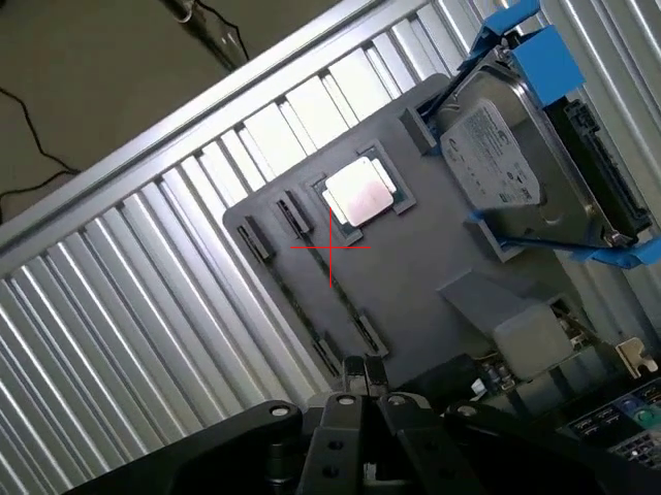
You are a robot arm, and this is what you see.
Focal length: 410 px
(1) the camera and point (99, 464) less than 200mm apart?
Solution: no
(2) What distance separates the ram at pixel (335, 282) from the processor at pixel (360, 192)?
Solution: 73mm
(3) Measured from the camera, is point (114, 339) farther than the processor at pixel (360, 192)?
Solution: yes
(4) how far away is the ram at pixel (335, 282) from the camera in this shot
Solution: 321mm
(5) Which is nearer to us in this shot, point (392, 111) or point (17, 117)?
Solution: point (392, 111)
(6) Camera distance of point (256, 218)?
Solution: 323mm
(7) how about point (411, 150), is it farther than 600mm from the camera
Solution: no
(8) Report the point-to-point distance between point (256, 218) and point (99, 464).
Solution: 265mm
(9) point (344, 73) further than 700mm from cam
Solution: no
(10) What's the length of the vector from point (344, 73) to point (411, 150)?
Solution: 80mm
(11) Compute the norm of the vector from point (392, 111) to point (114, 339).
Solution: 299mm
